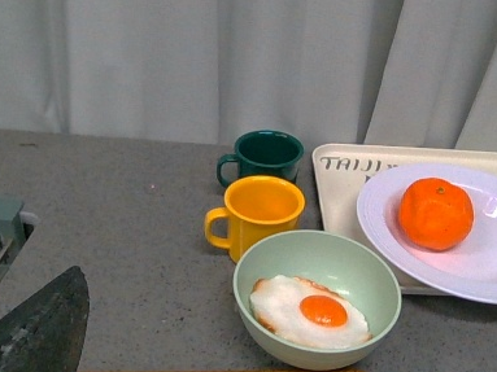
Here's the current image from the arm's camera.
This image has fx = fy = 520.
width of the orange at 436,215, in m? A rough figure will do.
about 0.07m
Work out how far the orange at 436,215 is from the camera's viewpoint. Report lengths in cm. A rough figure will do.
about 51cm
